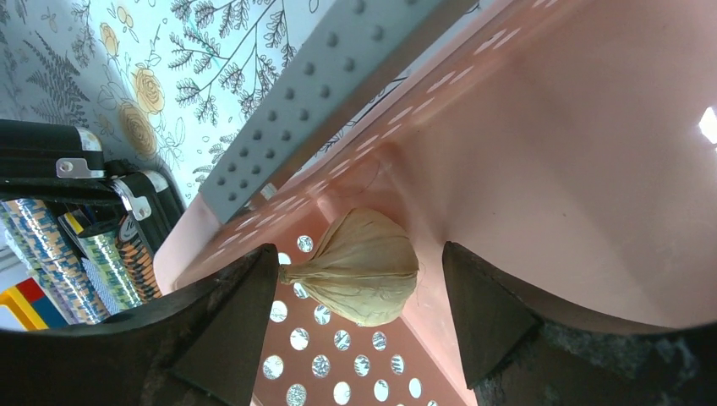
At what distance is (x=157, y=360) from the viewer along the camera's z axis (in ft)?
0.208

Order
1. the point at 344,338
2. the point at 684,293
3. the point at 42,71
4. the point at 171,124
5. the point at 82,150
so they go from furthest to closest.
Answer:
the point at 42,71 > the point at 171,124 > the point at 82,150 > the point at 344,338 > the point at 684,293

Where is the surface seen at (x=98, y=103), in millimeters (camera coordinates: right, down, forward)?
(-192, -75, 263)

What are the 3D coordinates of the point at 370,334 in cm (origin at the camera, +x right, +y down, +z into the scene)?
(0.4, 6.1, 17.5)

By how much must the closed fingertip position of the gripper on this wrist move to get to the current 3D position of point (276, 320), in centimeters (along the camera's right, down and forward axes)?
(-3.4, 2.8, 0.0)

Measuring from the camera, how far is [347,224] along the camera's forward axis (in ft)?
0.479

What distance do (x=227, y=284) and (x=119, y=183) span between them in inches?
6.90

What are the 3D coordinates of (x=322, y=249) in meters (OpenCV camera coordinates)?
(-0.015, 0.017, 0.142)

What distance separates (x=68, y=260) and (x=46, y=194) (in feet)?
0.368

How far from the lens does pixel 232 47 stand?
0.574ft

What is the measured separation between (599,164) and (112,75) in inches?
10.99

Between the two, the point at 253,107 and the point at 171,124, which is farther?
the point at 171,124

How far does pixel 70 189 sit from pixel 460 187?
0.909ft

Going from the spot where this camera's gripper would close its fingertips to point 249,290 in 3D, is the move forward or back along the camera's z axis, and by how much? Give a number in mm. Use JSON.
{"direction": "back", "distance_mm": 37}

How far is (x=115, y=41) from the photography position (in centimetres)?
22.0

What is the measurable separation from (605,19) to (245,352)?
13.9cm

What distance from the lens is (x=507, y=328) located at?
0.274 feet

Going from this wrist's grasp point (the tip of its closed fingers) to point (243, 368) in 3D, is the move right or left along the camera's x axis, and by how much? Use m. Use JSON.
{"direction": "left", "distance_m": 0.034}

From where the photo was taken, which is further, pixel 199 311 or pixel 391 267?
pixel 391 267

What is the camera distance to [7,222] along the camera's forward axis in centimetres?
37.2

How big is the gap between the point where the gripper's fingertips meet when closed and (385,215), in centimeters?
2.7

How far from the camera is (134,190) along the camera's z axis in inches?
9.01

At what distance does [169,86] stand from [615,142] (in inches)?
8.71

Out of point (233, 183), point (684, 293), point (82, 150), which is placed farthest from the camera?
point (82, 150)

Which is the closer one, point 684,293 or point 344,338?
point 684,293

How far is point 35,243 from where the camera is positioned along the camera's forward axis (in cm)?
35.5

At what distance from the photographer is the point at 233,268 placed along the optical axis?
11.1 cm
